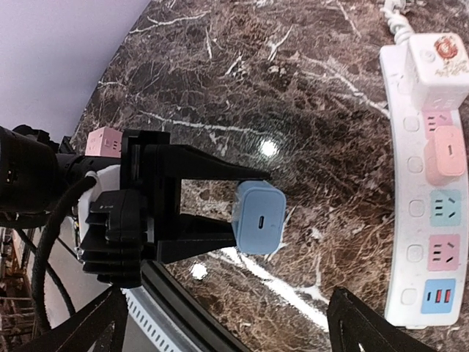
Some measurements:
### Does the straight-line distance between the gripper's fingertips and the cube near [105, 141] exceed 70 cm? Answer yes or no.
No.

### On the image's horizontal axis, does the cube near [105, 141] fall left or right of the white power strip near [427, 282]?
Left.

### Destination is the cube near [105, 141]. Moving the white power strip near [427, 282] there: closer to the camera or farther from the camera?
Farther.

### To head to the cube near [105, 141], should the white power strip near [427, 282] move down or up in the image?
Up.

